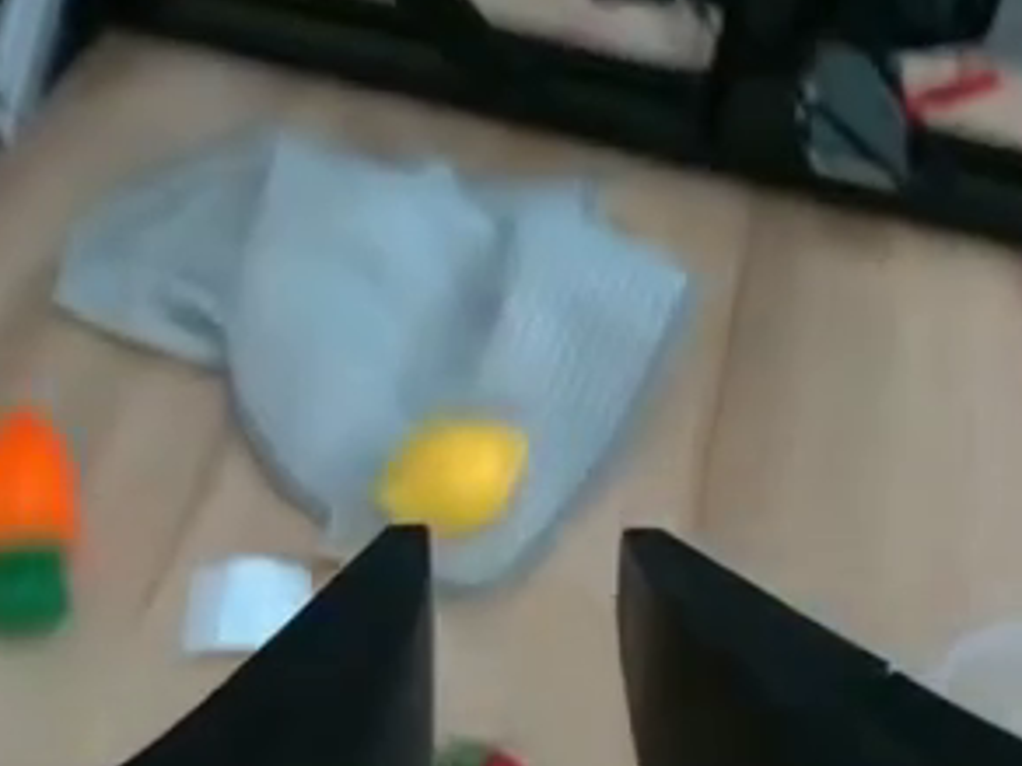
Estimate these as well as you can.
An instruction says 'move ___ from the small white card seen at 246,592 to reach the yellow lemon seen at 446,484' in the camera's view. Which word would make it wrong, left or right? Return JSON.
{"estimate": "left"}
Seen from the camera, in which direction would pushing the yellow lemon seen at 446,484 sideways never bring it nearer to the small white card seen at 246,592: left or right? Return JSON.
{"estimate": "right"}
